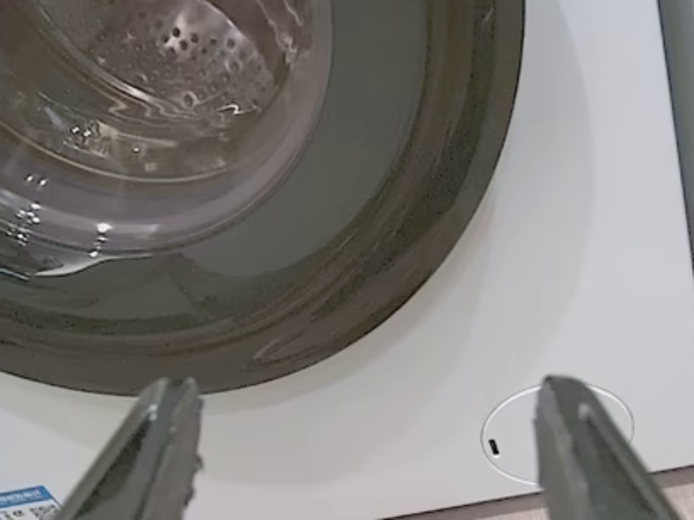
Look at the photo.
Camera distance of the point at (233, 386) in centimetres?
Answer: 57cm.
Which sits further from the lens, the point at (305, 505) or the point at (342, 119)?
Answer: The point at (305, 505).
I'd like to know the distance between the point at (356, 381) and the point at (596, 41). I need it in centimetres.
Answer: 29cm.
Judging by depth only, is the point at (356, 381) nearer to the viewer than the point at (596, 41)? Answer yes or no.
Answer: No.
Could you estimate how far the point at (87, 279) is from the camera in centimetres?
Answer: 56cm.
